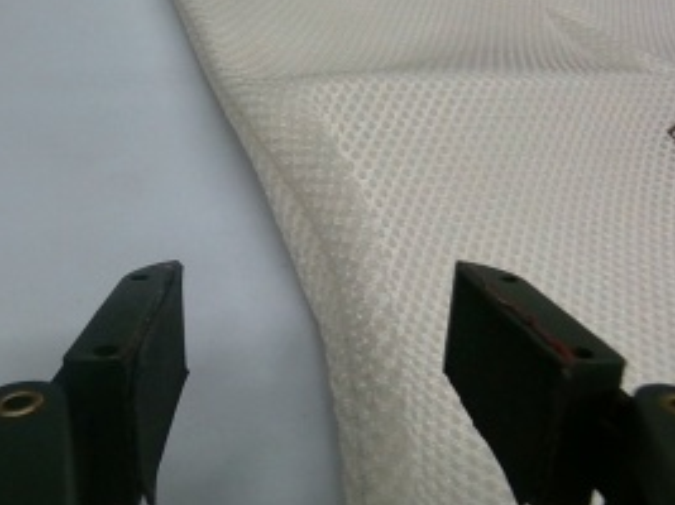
**Looking at this photo, what's the depth of the surface at (633, 458)? In centimeters, please. Use a full sentence.**
Looking through the camera, the surface at (633, 458) is about 6.9 cm away.

**Do you think the surface at (13, 349) or the surface at (127, 258) is closer to the camera? Use a full sentence.**
Between the surface at (127, 258) and the surface at (13, 349), the nearer to the camera turns out to be the surface at (13, 349).

**Tell me the distance from the viewpoint to the surface at (102, 84). In centimeters, please. Tell me briefly.**
The surface at (102, 84) sits 19.7 cm from the camera.

